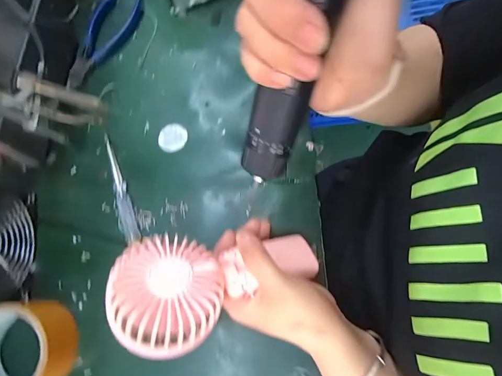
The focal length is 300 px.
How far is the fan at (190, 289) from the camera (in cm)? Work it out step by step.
Edges: (120, 344), (299, 235)
Actual size ~ 18.1 cm
Size in the image = sqrt((299 - 120)**2 + (344 - 235)**2) = 210 px
Distance = focal length * actual size / size in the image = 300 * 18.1 / 210 = 25.9 cm
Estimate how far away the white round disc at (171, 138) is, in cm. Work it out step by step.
Edges: (157, 138), (188, 138)
Actual size ~ 3.6 cm
Size in the image = 188 - 157 = 31 px
Distance = focal length * actual size / size in the image = 300 * 3.6 / 31 = 34.8 cm
